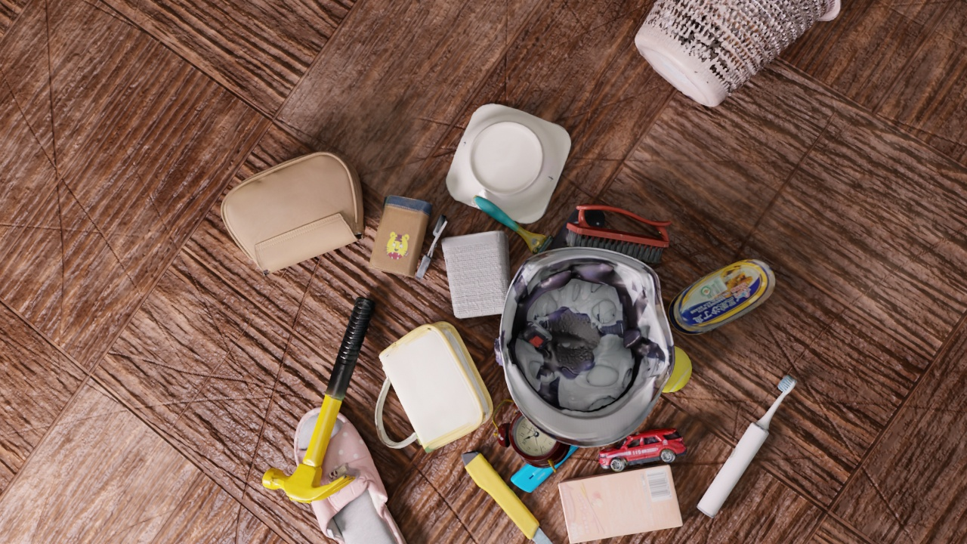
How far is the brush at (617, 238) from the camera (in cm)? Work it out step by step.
Edges: (567, 223), (668, 246)
Real size parallel to the image plane: about 14.6 cm
Size in the image = sqrt((668 - 567)^2 + (246 - 223)^2) = 104 px
Focal length: about 690 px
Depth = focal length * real size / size in the image = 690 * 14.6 / 104 = 96.9 cm
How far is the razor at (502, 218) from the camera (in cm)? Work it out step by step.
Edges: (473, 201), (549, 245)
Real size parallel to the image plane: about 12.8 cm
Size in the image = sqrt((549 - 473)^2 + (245 - 201)^2) = 88 px
Depth = focal length * real size / size in the image = 690 * 12.8 / 88 = 100.4 cm
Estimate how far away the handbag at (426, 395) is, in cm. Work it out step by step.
Edges: (397, 340), (448, 444)
Real size parallel to the image plane: about 16.9 cm
Size in the image = sqrt((448 - 397)^2 + (444 - 340)^2) = 116 px
Depth = focal length * real size / size in the image = 690 * 16.9 / 116 = 100.5 cm
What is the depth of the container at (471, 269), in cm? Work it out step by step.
Edges: (475, 233), (475, 317)
Real size parallel to the image plane: about 12.0 cm
Size in the image = 317 - 233 = 84 px
Depth = focal length * real size / size in the image = 690 * 12.0 / 84 = 98.6 cm
